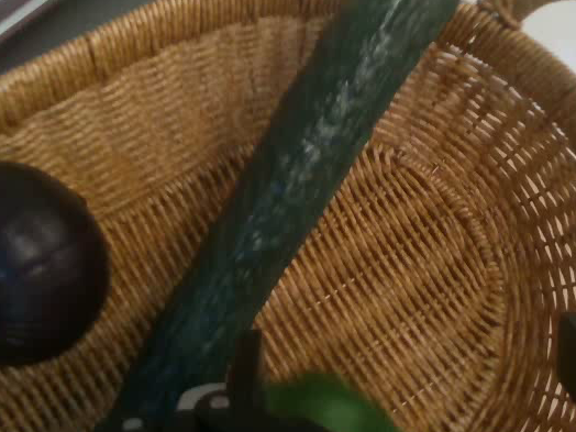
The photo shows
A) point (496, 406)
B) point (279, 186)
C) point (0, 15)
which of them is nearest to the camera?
point (279, 186)

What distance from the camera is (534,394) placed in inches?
11.53

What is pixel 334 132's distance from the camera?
0.751 ft

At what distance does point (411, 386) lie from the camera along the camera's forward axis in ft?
0.96

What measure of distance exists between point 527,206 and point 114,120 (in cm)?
19.3

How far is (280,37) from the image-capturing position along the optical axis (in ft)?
1.02

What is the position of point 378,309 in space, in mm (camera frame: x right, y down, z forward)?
(42, 43, 306)

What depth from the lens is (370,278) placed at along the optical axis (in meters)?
0.31

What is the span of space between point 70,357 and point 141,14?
0.15m

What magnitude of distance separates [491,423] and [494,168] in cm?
11.8

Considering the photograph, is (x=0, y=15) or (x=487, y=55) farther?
(x=0, y=15)

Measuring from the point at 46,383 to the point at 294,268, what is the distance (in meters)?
0.12

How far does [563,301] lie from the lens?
30.0cm

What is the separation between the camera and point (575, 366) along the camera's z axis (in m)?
0.16

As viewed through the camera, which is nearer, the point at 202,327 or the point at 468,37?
the point at 202,327

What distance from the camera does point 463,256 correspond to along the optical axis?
1.045 ft

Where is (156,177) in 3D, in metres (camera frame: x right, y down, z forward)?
(-0.062, -0.018, 0.315)

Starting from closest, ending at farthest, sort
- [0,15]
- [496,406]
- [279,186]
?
[279,186] → [496,406] → [0,15]

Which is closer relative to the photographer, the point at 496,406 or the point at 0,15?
the point at 496,406

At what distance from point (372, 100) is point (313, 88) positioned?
0.068 feet

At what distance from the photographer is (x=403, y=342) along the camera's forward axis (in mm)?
301

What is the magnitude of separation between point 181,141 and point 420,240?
4.87 inches

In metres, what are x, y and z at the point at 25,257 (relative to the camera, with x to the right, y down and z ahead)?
(-0.089, 0.014, 0.227)
